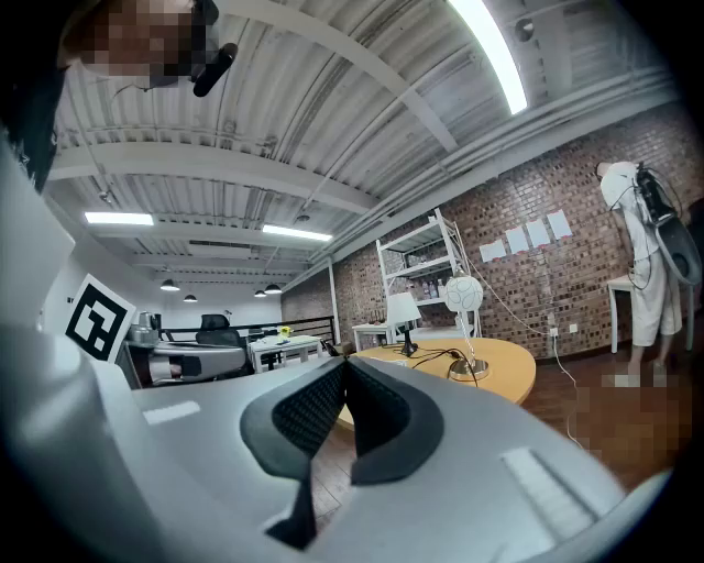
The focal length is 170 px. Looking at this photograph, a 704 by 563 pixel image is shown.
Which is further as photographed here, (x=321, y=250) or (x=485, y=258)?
(x=321, y=250)

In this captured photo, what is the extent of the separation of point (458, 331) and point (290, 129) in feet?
8.541

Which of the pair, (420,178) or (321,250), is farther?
(321,250)

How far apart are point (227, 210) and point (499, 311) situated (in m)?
3.885

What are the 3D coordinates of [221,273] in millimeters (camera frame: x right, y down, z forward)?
(-3837, -100, 4100)

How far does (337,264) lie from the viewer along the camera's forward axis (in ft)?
12.232

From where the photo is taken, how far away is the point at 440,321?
2001mm

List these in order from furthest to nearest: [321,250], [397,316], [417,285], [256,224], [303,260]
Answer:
[303,260] → [321,250] → [256,224] → [417,285] → [397,316]

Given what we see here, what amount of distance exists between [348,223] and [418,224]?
4.657 feet

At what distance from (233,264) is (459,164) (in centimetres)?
472.2

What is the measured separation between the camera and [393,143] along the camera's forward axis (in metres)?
1.545

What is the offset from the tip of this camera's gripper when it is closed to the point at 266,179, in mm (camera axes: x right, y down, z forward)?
(-871, -1043, 1330)

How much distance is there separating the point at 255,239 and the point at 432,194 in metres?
2.987

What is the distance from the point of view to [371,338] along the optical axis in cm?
282.7

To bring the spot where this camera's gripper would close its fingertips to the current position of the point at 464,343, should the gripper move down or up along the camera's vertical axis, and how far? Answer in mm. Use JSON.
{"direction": "down", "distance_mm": 329}

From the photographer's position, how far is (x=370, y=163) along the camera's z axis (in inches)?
71.62

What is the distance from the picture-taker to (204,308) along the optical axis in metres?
3.741

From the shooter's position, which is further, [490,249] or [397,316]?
[490,249]

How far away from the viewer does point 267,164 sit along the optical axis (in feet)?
4.724

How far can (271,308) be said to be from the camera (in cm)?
477.5

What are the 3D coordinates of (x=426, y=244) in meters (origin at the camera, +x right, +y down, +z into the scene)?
(1.007, -0.440, 2.137)

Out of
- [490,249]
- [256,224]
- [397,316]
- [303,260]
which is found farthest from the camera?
[303,260]

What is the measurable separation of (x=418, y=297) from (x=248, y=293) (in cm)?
467.8

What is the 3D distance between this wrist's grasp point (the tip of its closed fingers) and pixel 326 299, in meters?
3.990

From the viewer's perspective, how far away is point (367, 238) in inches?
118.63

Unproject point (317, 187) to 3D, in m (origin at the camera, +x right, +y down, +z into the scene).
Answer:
(-0.398, -1.002, 1.704)

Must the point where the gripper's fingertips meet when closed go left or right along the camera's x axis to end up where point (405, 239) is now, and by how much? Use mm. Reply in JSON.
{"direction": "right", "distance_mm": 614}
